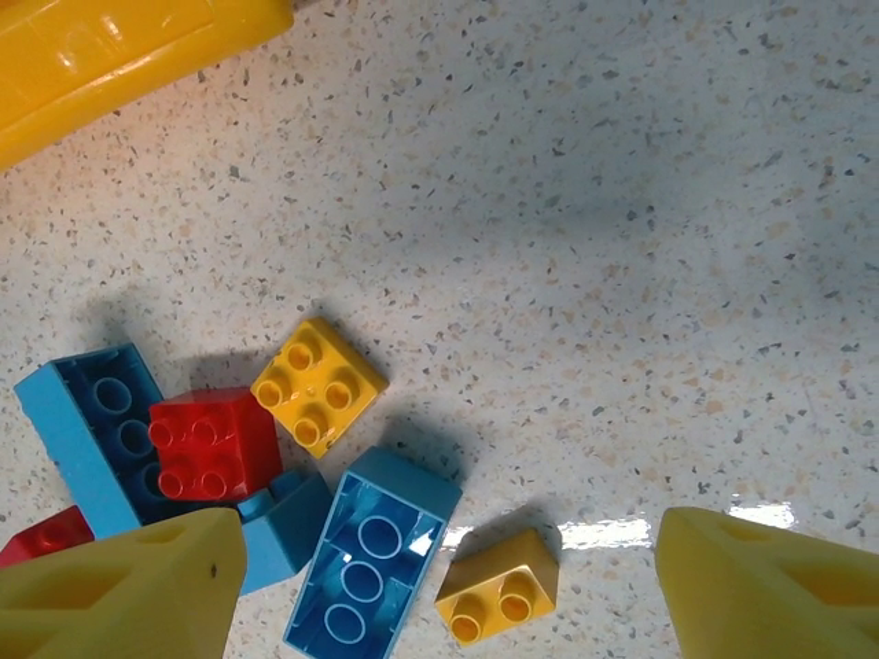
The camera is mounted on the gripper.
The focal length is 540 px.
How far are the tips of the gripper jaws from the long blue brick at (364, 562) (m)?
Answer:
0.071 m
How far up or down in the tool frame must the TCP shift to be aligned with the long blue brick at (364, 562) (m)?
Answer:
down by 0.053 m
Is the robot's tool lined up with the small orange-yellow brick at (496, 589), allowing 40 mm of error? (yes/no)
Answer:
no
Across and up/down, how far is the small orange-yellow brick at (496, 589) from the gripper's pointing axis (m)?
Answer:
right by 0.014 m / down by 0.055 m
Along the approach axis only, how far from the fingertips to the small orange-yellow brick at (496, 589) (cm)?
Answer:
3.3 cm
